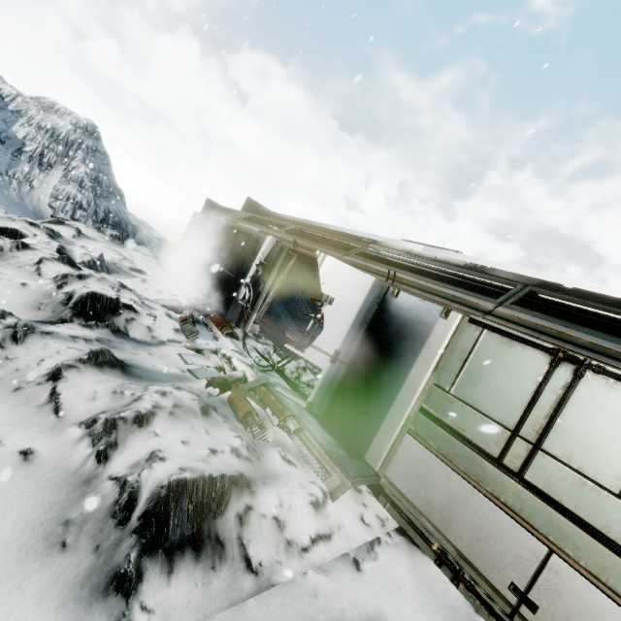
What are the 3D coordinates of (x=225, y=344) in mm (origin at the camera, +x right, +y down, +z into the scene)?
(-2029, 823, 7422)

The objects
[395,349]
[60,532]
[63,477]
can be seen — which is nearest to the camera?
[60,532]

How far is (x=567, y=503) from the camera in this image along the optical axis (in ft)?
10.0

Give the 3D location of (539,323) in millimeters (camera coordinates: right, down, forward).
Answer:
(3039, 174, 4129)

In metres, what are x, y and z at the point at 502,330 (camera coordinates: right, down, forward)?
(2.42, 0.25, 3.93)

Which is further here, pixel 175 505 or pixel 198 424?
pixel 198 424

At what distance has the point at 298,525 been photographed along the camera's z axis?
3406mm

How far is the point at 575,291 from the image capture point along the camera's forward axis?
5754 mm

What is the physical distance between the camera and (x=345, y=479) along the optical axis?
4.15 m

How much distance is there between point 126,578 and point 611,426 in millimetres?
4455

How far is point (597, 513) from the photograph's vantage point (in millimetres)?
2893

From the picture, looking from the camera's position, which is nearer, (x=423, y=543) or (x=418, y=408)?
(x=423, y=543)

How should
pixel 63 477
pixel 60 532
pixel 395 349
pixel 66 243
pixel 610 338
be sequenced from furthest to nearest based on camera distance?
pixel 66 243 > pixel 395 349 > pixel 610 338 > pixel 63 477 > pixel 60 532

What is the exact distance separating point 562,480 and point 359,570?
7.45 ft

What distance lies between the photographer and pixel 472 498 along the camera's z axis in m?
3.62

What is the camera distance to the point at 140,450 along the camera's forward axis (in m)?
3.05

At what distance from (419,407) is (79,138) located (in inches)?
784

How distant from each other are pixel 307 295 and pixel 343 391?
15.2 m

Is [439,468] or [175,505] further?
[439,468]

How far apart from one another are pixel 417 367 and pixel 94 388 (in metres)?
4.35

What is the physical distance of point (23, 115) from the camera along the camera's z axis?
49.3ft

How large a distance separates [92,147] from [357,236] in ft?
49.6

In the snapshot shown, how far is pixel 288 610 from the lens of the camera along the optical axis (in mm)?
2703
